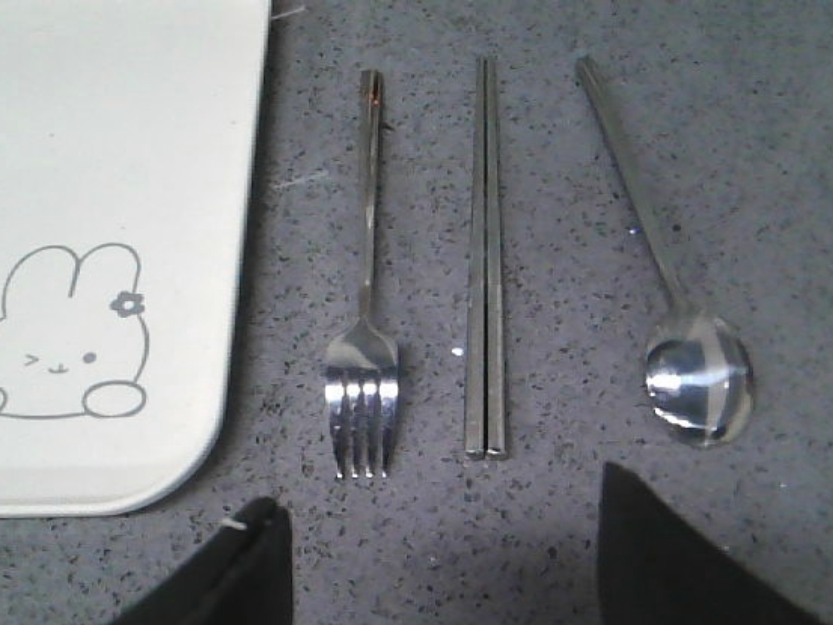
[request] Estimate how much forward motion is left before the fingertips draw even with the fork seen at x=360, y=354.
[reply] 139 millimetres
[request] Is the fork on the left or right of the gripper as seen in the photo?
[reply] left
